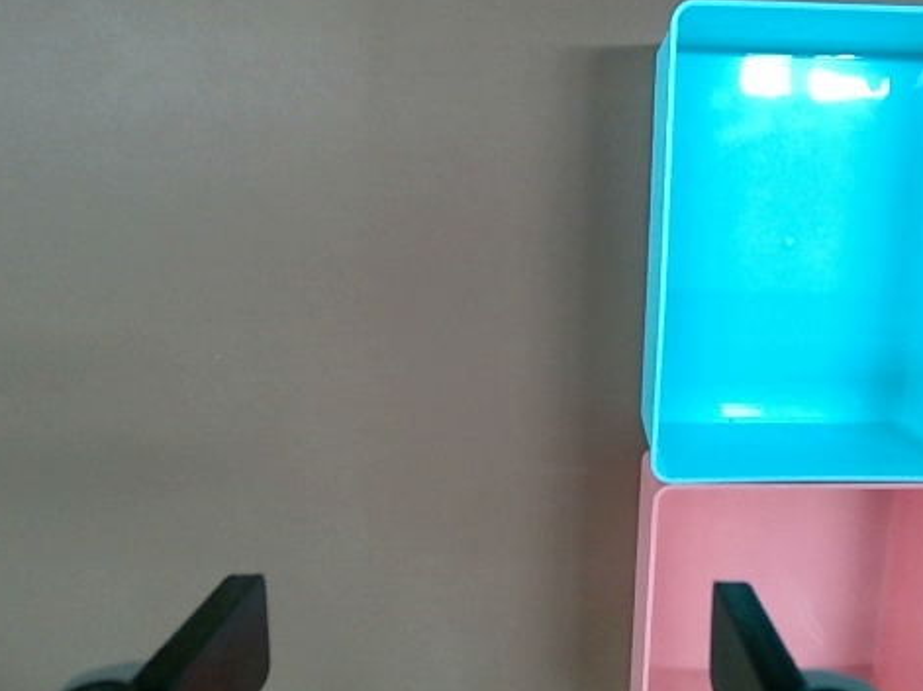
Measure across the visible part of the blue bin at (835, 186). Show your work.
True size ≈ 32.2 cm
Edge pixels: (830, 479), (850, 6)
Apparent size = √((850 - 830)² + (479 - 6)²) = 473 px
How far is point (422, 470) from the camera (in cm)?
62.9
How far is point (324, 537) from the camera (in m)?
0.636
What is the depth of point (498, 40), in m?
0.566
